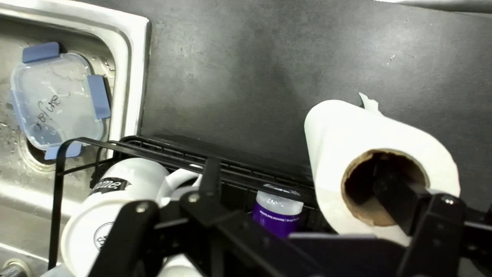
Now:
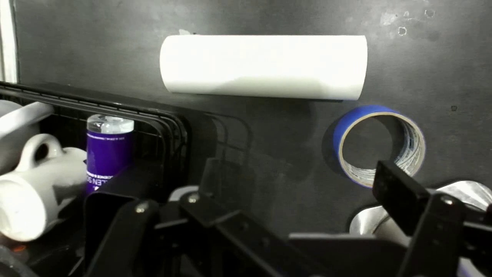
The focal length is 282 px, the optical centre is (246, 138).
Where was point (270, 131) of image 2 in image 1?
hidden
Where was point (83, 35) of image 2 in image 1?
[225, 90]
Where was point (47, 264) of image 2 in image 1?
out of view
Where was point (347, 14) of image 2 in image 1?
out of view
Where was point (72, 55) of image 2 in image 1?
[208, 109]
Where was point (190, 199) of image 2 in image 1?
on the gripper
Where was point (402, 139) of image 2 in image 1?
out of view
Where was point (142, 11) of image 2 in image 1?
[298, 71]
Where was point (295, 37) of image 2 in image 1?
out of view
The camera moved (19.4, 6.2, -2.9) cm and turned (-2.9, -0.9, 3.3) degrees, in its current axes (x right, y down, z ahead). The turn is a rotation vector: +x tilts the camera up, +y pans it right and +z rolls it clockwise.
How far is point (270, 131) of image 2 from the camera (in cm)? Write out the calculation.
Match in image 1: hidden, so can't triangulate
Estimated depth ≈ 36.7 cm
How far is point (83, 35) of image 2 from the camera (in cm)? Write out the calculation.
Match in image 1: (225, 90)
Lens distortion: small
Corrected for the turn = (225, 90) rotated by (2.9, 0.9, -3.3) degrees = (226, 76)
Shift in x = 226 - 83 = 143 px
Pixels from centre = 226 - 246 = -20 px
Depth = (focal length × move right - pixels from centre × move ahead) / shift = (282 × 19.4 - (-20) × (-2.9)) / 143 = (5470.8 - 58) / 143 = 5412.8 / 143 = 37.9 cm
